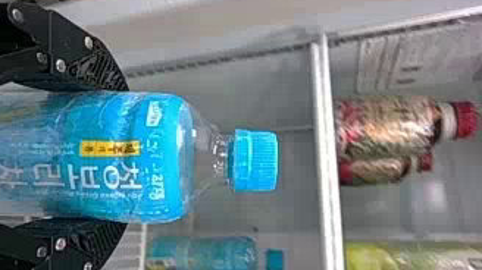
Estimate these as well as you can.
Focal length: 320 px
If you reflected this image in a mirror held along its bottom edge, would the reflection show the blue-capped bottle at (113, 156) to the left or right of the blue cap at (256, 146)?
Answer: Left.
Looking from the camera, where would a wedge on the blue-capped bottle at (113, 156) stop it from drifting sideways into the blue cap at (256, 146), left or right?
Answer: Right.
